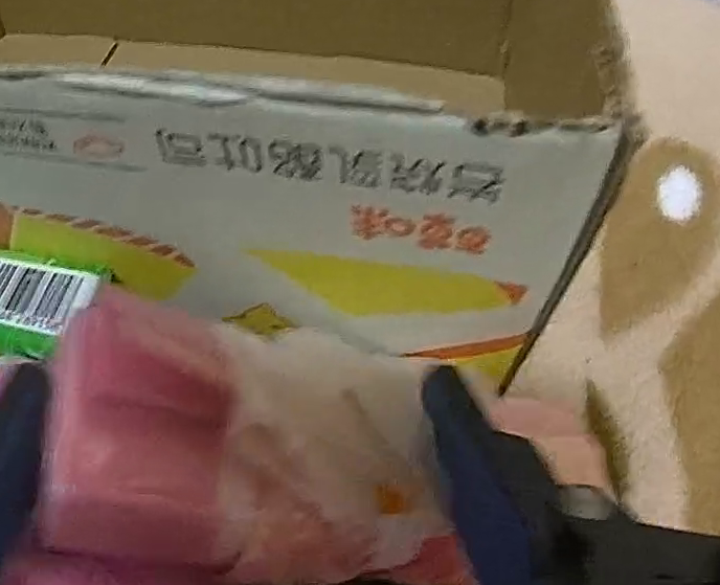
How far away does the spot at (633, 314) sit from the point where this was shot, in mm? Roughly is fine.
about 197 millimetres
Distance of the spot at (610, 333) from the lens, in mm? Roughly is fine.
about 194 millimetres
depth from camera for the spot at (624, 404)
Give it in mm. Roughly is fine.
about 181 millimetres
Would you say the spot at (374, 473) sits under 280 millimetres away from the camera?
yes
